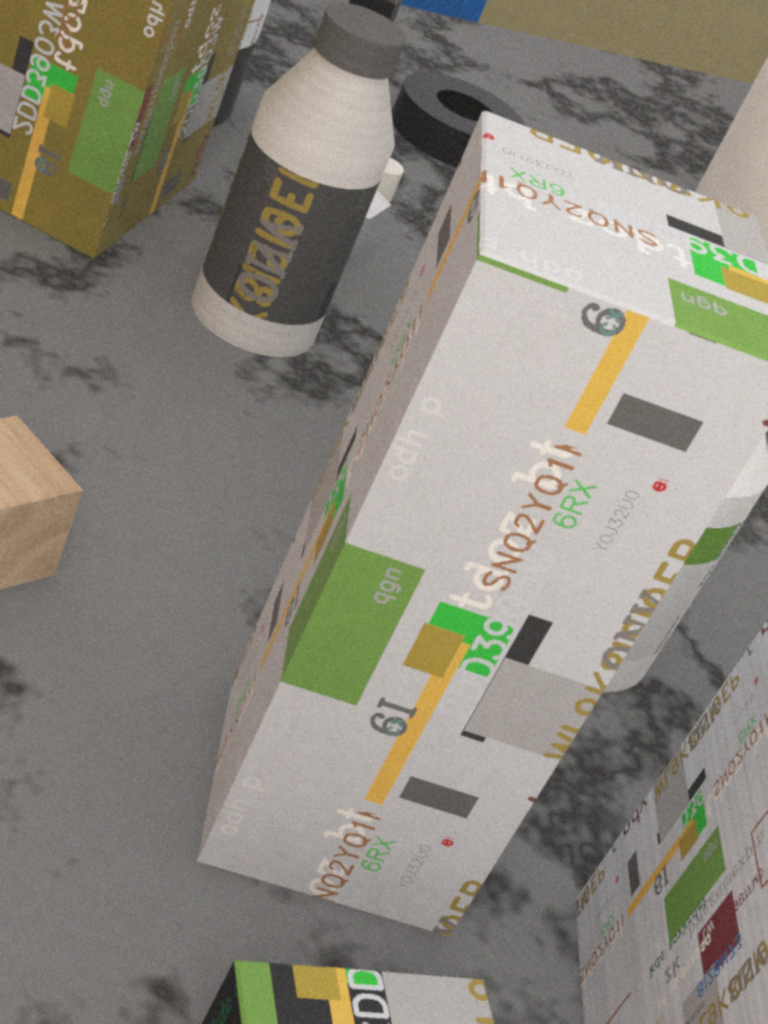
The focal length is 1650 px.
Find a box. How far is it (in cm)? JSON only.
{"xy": [491, 524], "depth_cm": 35.8}
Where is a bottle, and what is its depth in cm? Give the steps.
Location: (302, 188)
Opposite edges: (244, 349), (369, 10)
Span in pixels = √((369 − 244)² + (349 − 10)²) = 361 px
Actual span ≈ 13.2 cm
Distance = focal length × actual span / span in pixels = 1650 × 13.2 / 361 = 60.3 cm
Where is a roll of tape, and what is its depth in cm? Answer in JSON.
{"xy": [443, 113], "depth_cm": 82.8}
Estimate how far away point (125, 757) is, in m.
0.445
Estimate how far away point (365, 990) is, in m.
0.378
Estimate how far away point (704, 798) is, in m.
0.404
